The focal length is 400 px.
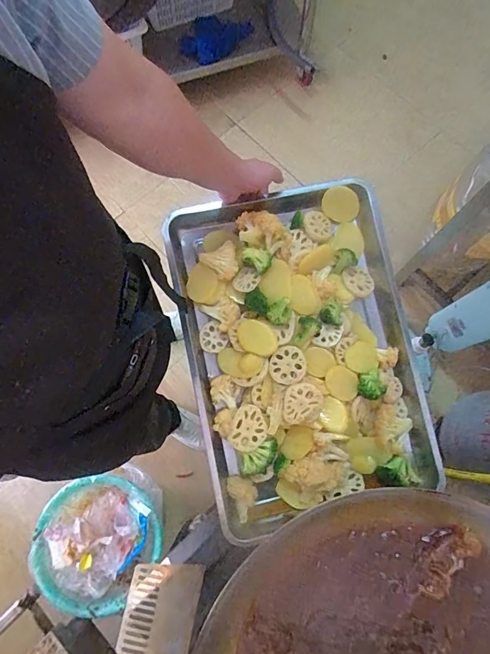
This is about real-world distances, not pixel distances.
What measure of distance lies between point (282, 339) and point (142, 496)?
60.6 centimetres

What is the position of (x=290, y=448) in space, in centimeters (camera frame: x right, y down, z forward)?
(8.0, 21.1, 69.7)

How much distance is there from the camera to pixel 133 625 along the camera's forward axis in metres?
0.643

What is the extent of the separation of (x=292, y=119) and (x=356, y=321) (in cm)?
93.3

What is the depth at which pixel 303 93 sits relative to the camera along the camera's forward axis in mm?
1275

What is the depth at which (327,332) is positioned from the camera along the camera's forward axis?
66.6 cm

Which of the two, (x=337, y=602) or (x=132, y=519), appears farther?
(x=132, y=519)

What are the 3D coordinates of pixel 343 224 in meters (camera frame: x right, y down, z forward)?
(0.174, -0.181, 0.710)

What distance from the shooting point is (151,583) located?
2.162 ft

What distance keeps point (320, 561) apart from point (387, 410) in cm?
25.5

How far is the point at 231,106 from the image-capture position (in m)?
1.374

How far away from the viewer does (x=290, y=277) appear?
677mm

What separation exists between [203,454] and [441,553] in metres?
0.855

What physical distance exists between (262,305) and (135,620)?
21.63 inches

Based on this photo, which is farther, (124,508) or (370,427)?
(124,508)

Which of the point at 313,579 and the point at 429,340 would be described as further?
the point at 429,340

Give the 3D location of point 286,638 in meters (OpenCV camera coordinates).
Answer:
(0.061, 0.448, 0.576)

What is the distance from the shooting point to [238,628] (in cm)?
58.9

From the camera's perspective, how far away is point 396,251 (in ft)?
3.974

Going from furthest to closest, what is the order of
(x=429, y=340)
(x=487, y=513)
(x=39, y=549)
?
(x=39, y=549) > (x=429, y=340) > (x=487, y=513)

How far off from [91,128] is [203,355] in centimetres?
41.2

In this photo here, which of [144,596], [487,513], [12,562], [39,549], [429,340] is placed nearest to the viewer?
[487,513]

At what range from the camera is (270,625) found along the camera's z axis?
0.586 meters
